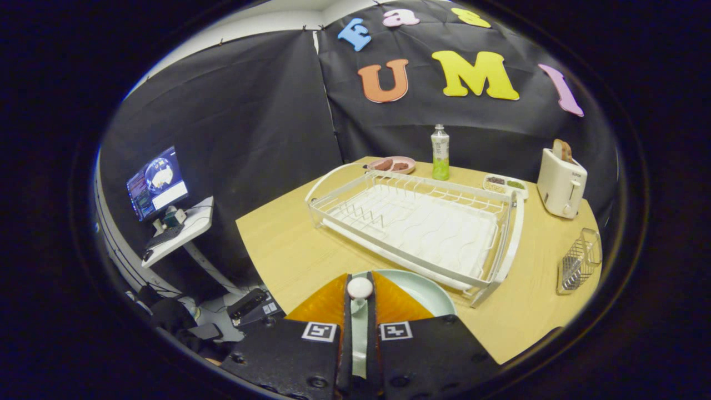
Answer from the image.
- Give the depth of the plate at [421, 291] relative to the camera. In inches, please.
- 8.2 inches
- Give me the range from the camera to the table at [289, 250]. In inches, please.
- 13.5 inches
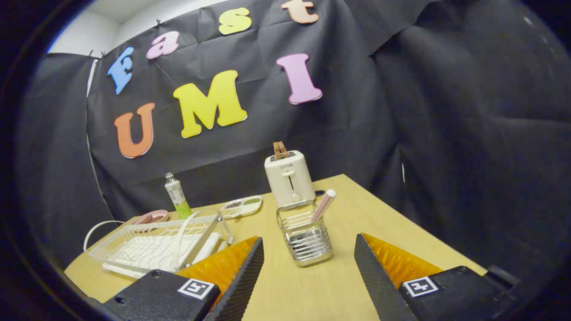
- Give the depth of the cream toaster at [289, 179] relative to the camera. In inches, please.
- 21.8 inches
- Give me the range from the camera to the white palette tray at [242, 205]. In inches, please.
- 26.9 inches
